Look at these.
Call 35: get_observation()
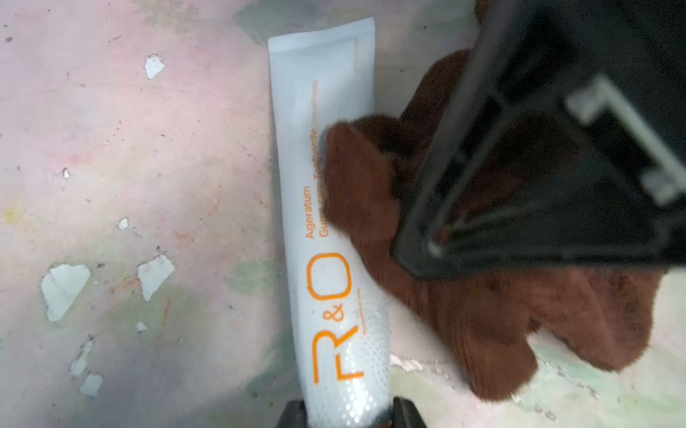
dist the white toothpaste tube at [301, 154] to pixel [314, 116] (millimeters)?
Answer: 17
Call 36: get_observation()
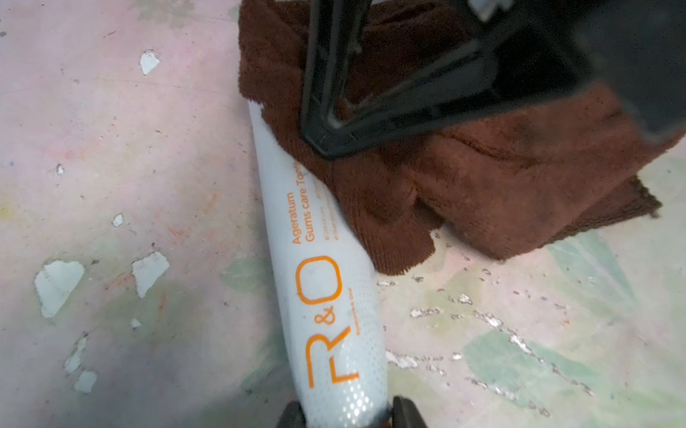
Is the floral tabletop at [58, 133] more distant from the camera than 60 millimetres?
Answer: Yes
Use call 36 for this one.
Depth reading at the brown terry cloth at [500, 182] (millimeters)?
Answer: 114
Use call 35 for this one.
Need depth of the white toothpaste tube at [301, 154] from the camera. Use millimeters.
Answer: 117
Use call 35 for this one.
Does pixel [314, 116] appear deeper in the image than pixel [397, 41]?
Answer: No
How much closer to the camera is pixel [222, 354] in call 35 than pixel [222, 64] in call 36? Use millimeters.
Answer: 34
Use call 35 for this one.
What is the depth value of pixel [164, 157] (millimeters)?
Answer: 135
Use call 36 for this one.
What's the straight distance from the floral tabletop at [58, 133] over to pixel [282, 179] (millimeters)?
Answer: 108
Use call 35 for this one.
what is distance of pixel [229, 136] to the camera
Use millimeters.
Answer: 137
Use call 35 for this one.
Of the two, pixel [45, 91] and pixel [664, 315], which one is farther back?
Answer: pixel [45, 91]
